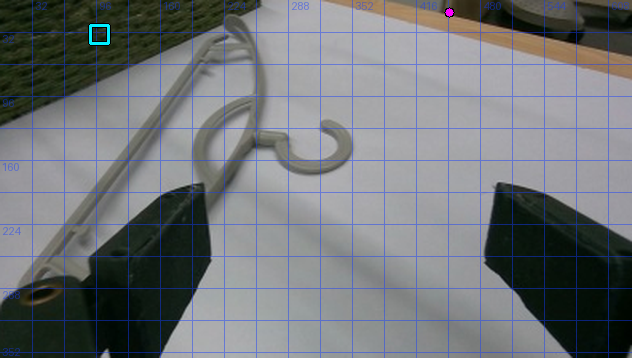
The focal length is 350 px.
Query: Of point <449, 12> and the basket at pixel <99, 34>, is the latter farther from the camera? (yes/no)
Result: no
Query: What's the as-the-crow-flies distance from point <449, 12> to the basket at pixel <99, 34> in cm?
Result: The distance separating point <449, 12> and the basket at pixel <99, 34> is roughly 136.9 cm.
